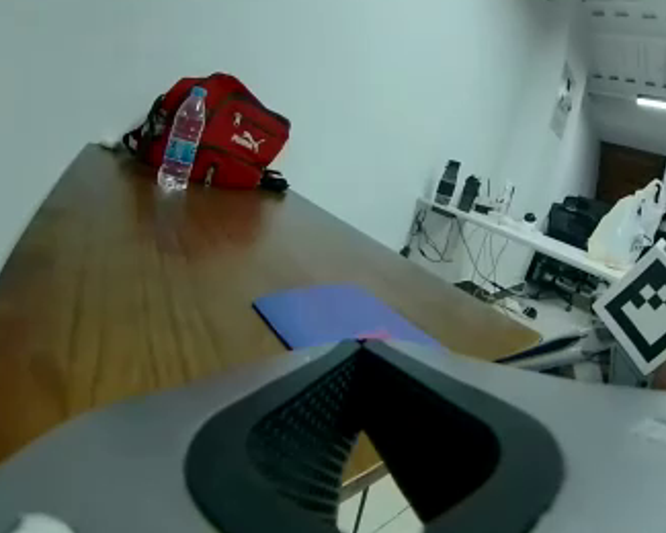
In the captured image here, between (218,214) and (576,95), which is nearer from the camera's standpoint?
(218,214)

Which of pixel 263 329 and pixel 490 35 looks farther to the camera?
pixel 490 35

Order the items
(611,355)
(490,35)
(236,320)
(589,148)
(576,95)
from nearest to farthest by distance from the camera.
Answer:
(611,355)
(236,320)
(490,35)
(576,95)
(589,148)

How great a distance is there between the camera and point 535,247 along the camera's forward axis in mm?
1186

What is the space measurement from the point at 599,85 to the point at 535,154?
255.3 centimetres

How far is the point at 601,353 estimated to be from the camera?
19.2cm

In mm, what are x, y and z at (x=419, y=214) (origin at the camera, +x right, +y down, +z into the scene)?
(483, -284, 1676)

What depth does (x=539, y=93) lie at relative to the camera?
1836mm

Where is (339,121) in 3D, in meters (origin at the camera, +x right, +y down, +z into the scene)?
(0.021, -0.560, 1.115)

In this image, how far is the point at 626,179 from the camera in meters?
3.730

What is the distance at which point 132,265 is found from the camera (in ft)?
1.017

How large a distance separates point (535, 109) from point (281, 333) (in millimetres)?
2560

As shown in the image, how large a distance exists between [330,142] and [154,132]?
0.664 metres

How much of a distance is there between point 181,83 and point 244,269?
59.5 cm

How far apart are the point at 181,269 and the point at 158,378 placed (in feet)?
0.523

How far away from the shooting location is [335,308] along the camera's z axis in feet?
1.180

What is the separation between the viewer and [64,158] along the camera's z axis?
0.674 m

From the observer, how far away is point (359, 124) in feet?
3.841

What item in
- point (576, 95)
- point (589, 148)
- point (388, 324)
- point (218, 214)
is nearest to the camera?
point (388, 324)

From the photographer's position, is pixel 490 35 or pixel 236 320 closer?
pixel 236 320

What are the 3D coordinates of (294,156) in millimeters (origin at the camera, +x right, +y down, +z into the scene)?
(-147, -398, 1080)

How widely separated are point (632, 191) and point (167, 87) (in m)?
6.153

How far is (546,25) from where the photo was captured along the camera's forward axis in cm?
166.9
